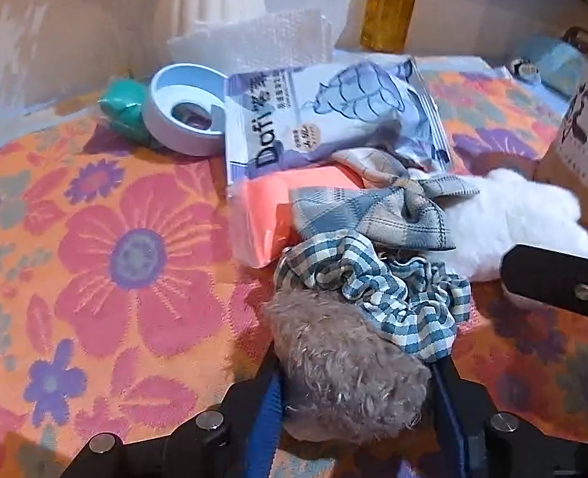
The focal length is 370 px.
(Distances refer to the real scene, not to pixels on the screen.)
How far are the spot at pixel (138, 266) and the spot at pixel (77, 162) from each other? about 113 millimeters
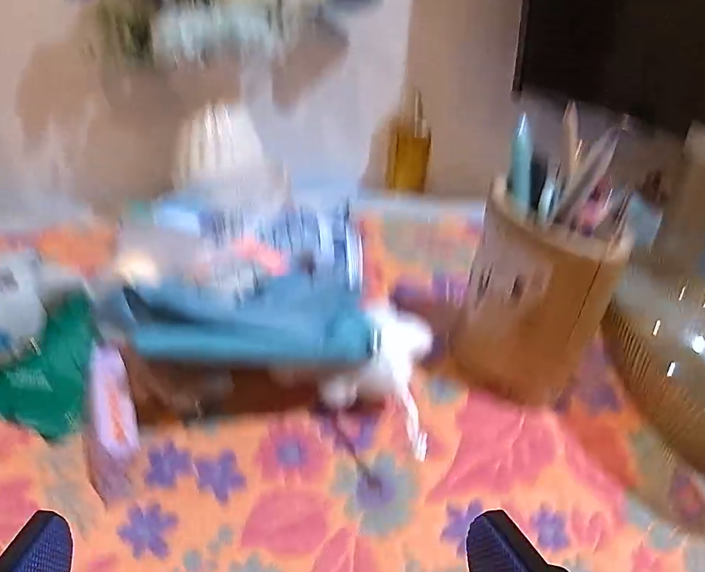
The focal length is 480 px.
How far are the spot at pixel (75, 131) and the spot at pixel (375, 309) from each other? about 428 millimeters
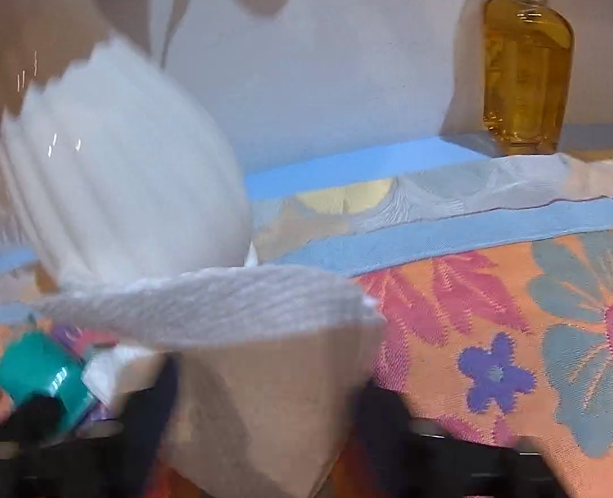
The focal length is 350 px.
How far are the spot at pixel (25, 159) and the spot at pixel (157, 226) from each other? about 48 millimeters
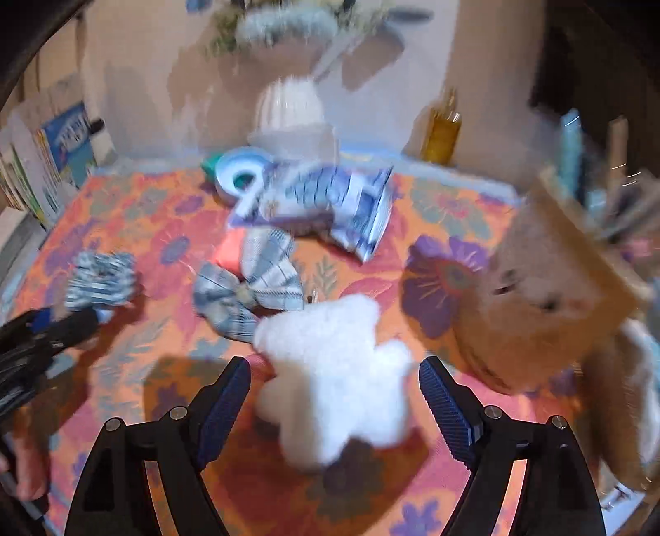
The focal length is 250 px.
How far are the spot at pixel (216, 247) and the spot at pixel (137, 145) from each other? about 422 millimeters
